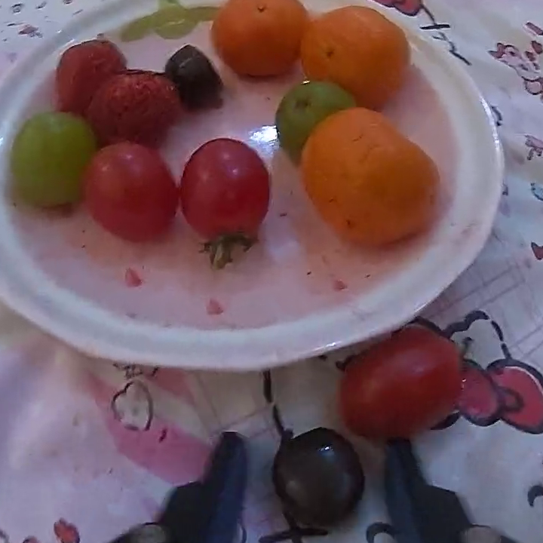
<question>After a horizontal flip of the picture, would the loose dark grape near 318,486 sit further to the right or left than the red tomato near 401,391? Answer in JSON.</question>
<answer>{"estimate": "right"}</answer>
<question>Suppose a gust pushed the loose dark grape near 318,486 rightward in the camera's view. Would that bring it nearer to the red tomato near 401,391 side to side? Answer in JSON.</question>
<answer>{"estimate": "yes"}</answer>
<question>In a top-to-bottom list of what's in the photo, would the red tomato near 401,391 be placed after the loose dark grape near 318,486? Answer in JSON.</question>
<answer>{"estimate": "no"}</answer>
